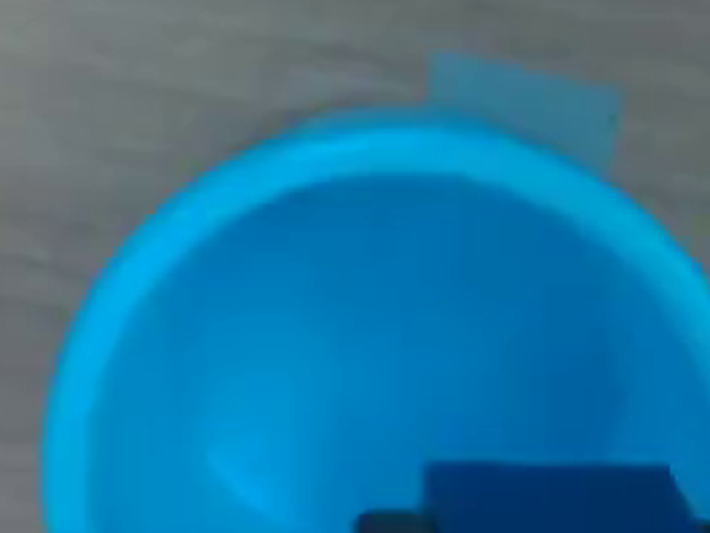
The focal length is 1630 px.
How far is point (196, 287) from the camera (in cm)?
28.2
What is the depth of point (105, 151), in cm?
29.9
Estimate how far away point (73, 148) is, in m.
0.299
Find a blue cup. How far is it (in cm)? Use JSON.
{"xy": [387, 295], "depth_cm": 29.2}
